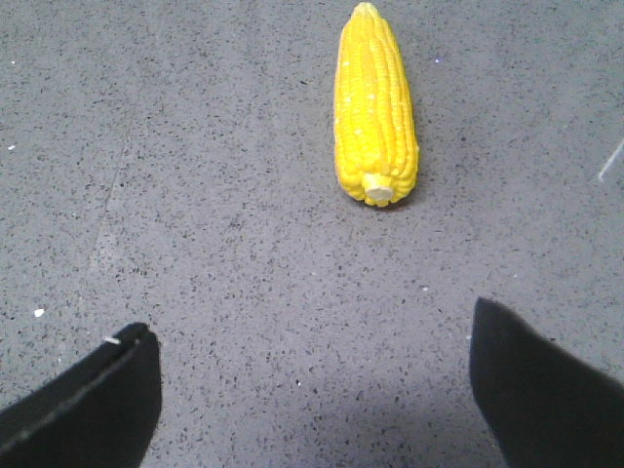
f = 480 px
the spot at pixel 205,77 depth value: 37.0 cm.
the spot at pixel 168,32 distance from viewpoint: 39.9 cm.
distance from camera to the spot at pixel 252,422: 24.0 cm.
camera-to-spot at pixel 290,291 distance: 27.6 cm.
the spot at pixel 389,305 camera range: 27.1 cm.
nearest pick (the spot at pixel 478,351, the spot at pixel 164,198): The spot at pixel 478,351.
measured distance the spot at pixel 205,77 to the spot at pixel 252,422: 25.3 cm.
